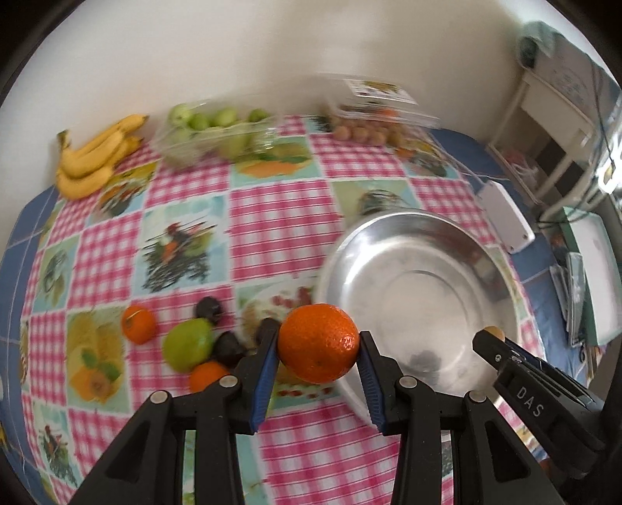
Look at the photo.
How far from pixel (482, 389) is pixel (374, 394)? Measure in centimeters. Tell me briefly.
About 19cm apart.

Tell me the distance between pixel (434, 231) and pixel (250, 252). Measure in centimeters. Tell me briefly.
Roughly 20cm in a straight line.

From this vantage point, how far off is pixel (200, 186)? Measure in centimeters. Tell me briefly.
About 26cm from the camera.

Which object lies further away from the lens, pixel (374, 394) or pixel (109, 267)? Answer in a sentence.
Pixel (109, 267) is further away.

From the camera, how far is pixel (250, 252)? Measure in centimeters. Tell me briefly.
24cm or so.

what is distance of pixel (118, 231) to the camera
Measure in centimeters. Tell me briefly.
23cm from the camera.

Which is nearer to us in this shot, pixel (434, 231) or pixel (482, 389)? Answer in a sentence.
I'd say pixel (482, 389).

